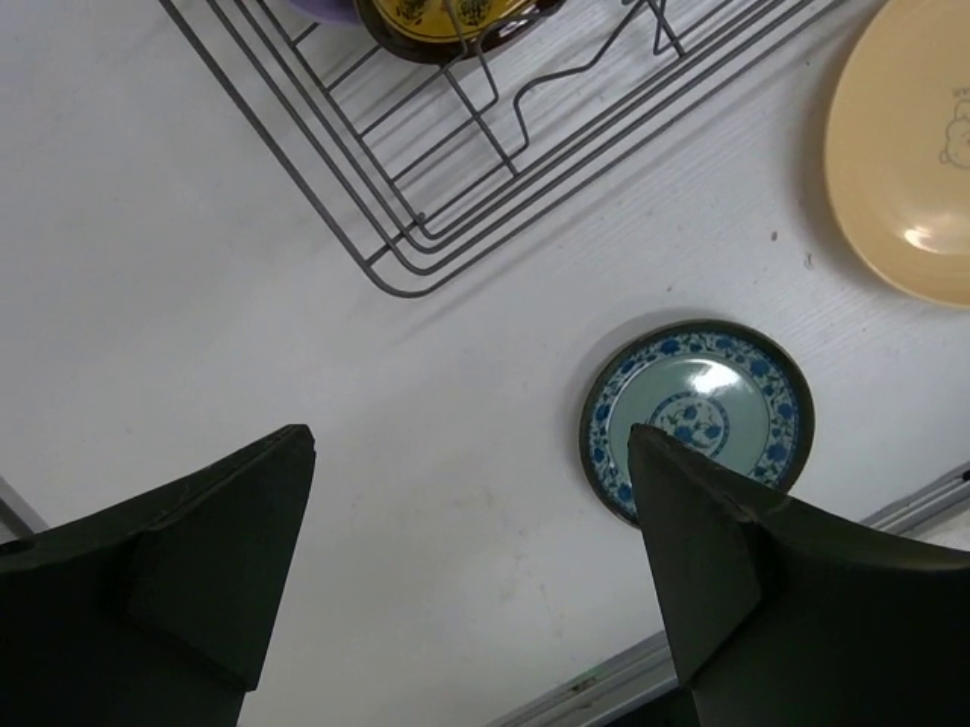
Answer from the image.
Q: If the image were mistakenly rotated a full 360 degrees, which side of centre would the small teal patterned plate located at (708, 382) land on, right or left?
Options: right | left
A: right
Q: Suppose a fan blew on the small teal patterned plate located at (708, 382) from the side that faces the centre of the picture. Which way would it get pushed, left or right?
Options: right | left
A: right
